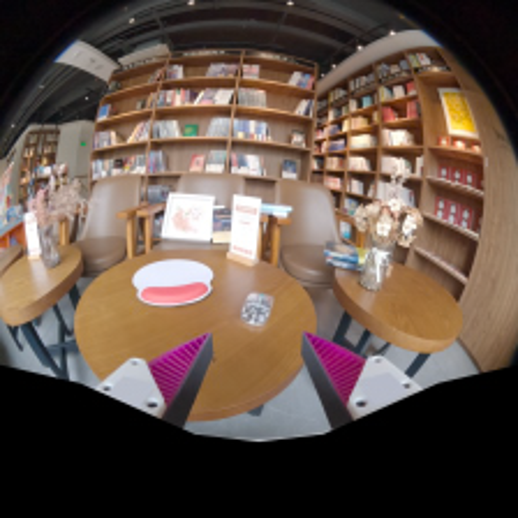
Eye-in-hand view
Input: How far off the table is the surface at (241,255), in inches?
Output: 0.7 inches.
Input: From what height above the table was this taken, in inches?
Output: 10.9 inches.
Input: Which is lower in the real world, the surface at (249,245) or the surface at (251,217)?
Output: The surface at (249,245).
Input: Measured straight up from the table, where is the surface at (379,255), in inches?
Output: 4.7 inches.
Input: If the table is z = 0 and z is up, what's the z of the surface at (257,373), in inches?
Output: 0.0 inches.
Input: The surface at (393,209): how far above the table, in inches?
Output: 10.5 inches.
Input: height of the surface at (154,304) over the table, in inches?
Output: 0.0 inches.
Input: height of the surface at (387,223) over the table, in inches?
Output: 8.9 inches.
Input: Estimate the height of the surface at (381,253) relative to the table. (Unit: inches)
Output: 5.0 inches.
